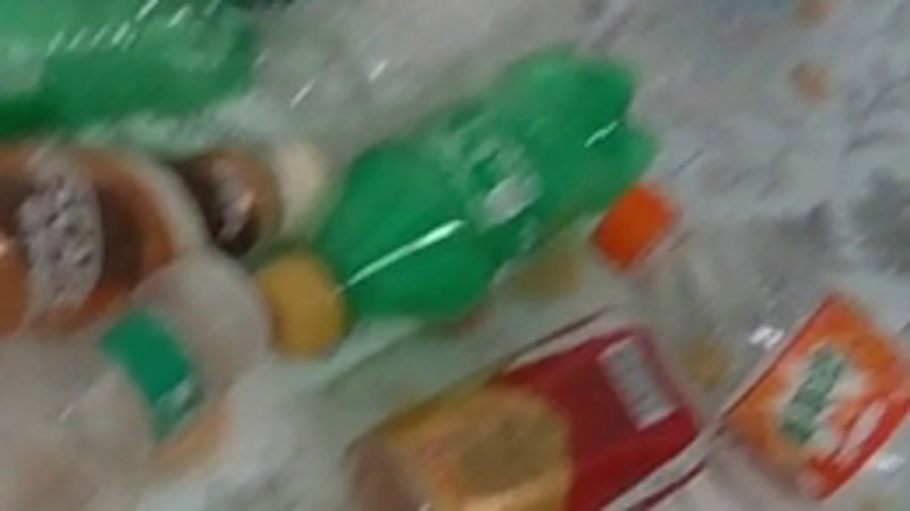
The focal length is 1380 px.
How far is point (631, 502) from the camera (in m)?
0.395
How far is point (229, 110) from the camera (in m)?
0.465
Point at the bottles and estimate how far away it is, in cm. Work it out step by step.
Position in the image: (442, 183)
Endpoints: (409, 133), (494, 278)
Span in pixels = √((494 − 409)² + (278 − 133)²) = 168 px
Physical span ≈ 5.3 cm
Distance = focal length × physical span ÷ span in pixels = 1380 × 5.3 ÷ 168 = 43.5 cm
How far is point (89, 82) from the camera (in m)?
0.434
